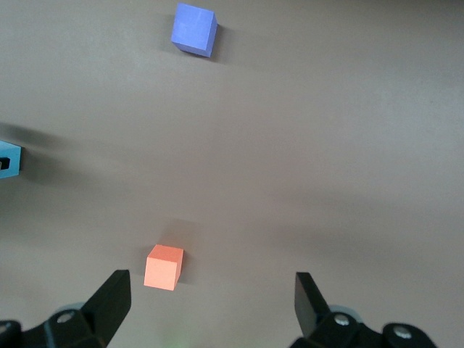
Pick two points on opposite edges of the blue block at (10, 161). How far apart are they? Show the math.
True span ≈ 6.4 cm
Edges: (10, 143), (10, 176)
Span in pixels = 176 − 143 = 33 px
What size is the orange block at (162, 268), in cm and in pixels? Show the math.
True span ≈ 8.1 cm
Edges: (159, 288), (167, 247)
Span in pixels = √((167 − 159)² + (288 − 247)²) = 42 px
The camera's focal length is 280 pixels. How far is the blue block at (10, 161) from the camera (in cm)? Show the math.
Distance = focal length × true span ÷ span in pixels = 280 × 6.4 ÷ 33 = 54.3 cm
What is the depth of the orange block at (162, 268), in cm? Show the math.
Distance = focal length × true span ÷ span in pixels = 280 × 8.1 ÷ 42 = 54.0 cm
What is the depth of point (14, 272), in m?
0.626
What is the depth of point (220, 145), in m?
0.551
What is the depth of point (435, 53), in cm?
50.3
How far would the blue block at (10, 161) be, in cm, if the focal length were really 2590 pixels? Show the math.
Distance = focal length × true span ÷ span in pixels = 2590 × 6.4 ÷ 33 = 502.3 cm
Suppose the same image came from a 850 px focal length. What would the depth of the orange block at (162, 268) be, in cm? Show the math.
Distance = focal length × true span ÷ span in pixels = 850 × 8.1 ÷ 42 = 163.9 cm
